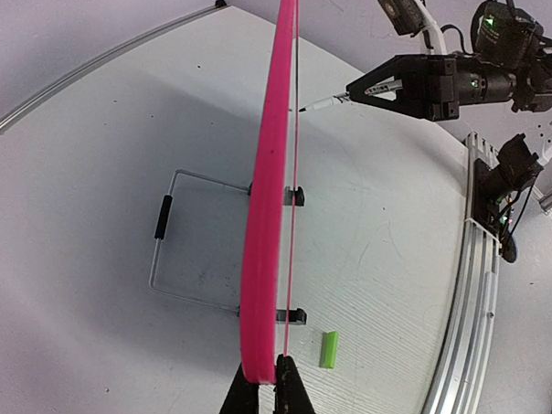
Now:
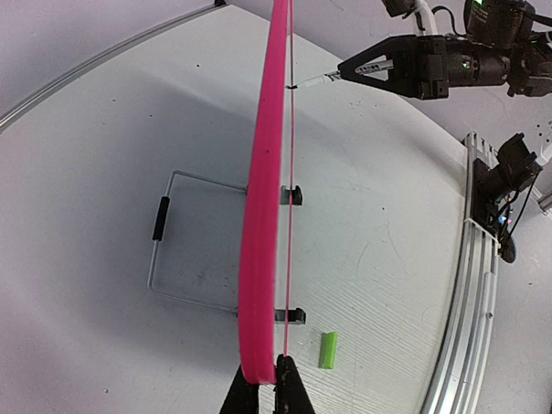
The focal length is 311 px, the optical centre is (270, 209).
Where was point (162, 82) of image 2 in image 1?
[163, 83]
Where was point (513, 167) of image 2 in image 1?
[514, 168]
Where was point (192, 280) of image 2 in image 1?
[193, 279]
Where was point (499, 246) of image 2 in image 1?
[500, 246]
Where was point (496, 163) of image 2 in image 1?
[497, 163]
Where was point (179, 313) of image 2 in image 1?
[180, 313]
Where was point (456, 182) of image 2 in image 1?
[457, 182]
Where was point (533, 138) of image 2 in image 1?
[534, 139]
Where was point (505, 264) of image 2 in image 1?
[506, 264]
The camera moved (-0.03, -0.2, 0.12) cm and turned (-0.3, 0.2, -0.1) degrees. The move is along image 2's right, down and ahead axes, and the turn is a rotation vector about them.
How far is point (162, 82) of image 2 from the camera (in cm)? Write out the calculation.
Same point in image 1: (163, 83)
Lens distortion: too large to triangulate
Estimated depth ≈ 46.7 cm
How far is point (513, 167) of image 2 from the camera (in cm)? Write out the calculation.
Same point in image 1: (514, 168)
Lens distortion: too large to triangulate
Estimated depth ≈ 44.5 cm
